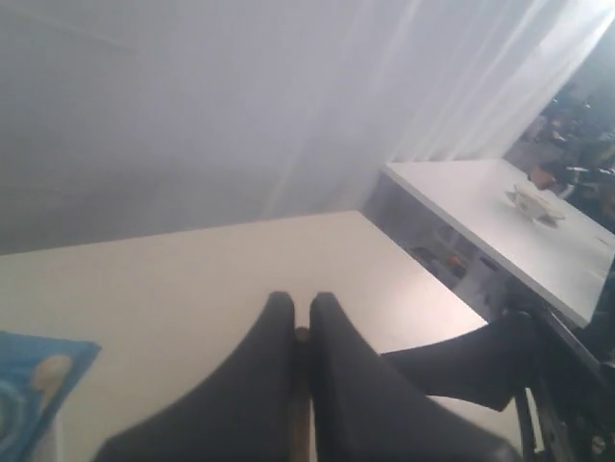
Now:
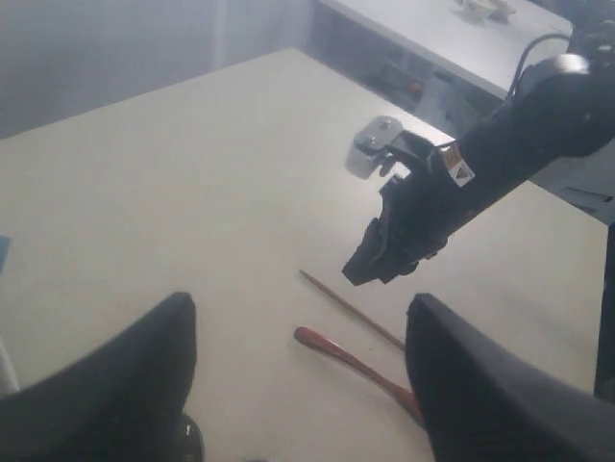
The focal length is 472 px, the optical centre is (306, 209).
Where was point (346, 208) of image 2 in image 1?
hidden
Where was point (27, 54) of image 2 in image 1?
[132, 171]
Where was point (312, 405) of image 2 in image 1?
out of view
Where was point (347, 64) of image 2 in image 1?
[397, 231]
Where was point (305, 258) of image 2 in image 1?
hidden
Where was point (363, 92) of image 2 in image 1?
[414, 265]
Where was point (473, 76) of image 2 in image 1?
[519, 271]
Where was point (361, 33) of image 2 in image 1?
[416, 207]
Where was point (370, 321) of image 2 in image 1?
out of view
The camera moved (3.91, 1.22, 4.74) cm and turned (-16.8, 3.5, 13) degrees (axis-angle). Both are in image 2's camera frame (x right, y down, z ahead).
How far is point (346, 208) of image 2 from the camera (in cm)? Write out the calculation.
Match in image 1: hidden, so can't triangulate
Depth by eye ≈ 66.3 cm
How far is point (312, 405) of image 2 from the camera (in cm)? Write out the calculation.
Match in image 1: out of view, so can't triangulate
Depth by eye ≈ 43.5 cm
